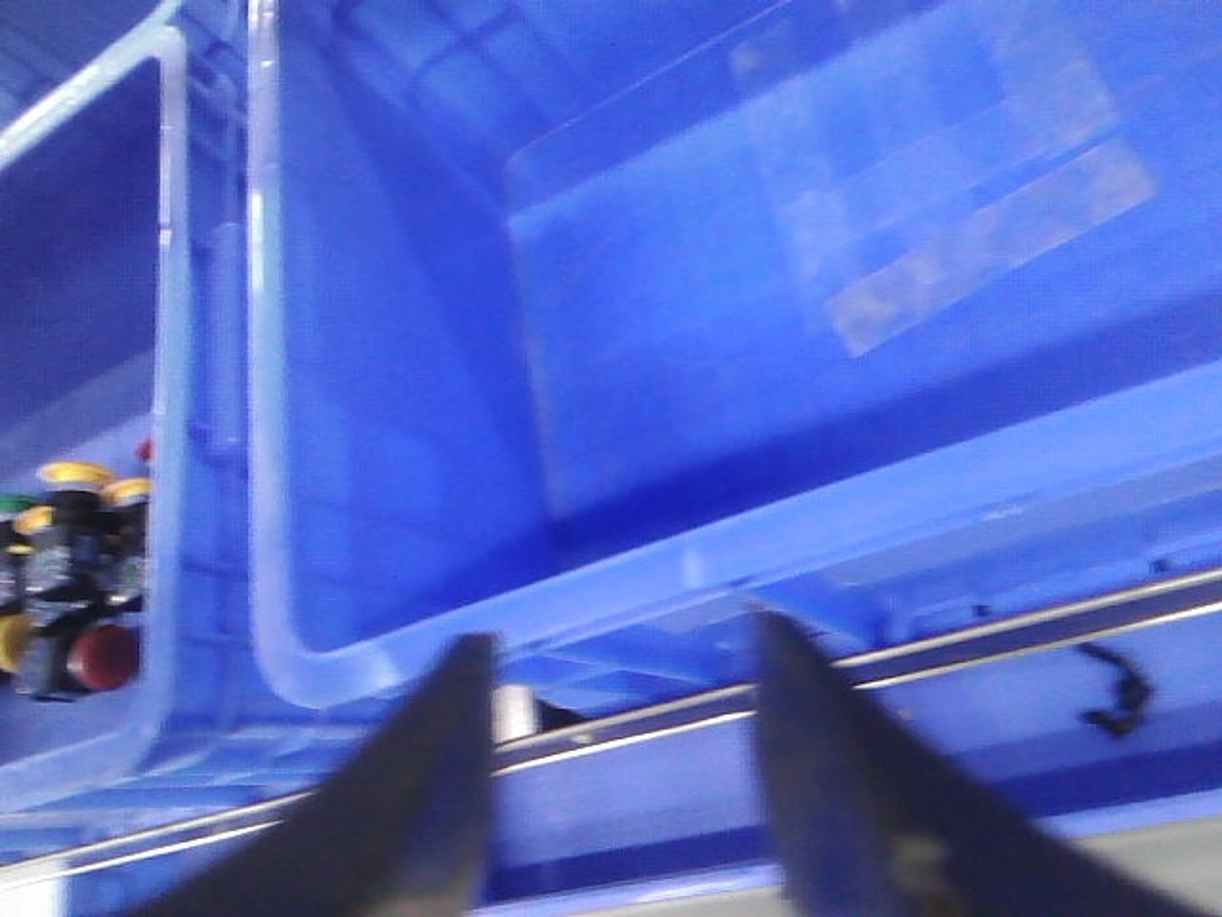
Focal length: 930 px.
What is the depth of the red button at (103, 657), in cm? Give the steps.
Physical size ≈ 3.4 cm
Edge pixels: (103, 625), (103, 690)
Size in the image = 690 - 625 = 65 px
Depth = focal length · physical size / size in the image = 930 · 3.4 / 65 = 48.6 cm
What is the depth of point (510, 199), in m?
0.508
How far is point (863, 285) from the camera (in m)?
0.393
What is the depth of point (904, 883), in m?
0.063
